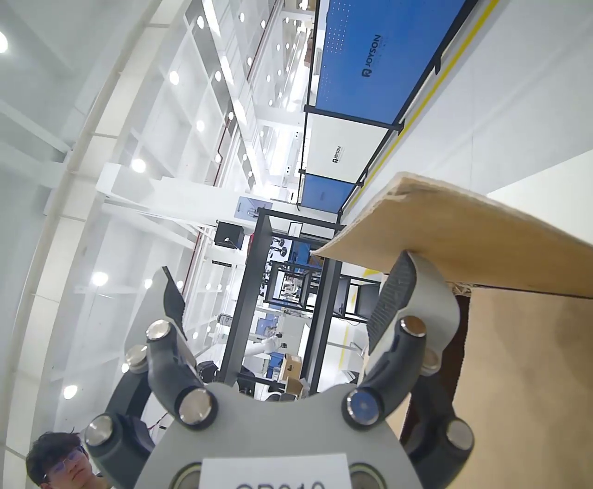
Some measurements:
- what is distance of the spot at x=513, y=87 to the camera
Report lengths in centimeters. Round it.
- About 102 centimeters.
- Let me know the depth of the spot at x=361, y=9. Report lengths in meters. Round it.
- About 1.54 meters.
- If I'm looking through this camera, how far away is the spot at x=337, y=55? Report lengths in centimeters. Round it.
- About 193 centimeters.
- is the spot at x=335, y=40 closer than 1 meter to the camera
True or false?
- False.
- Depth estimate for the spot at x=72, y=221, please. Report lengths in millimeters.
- About 2872 millimeters.
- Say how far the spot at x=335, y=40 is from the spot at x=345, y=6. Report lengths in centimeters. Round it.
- About 27 centimeters.
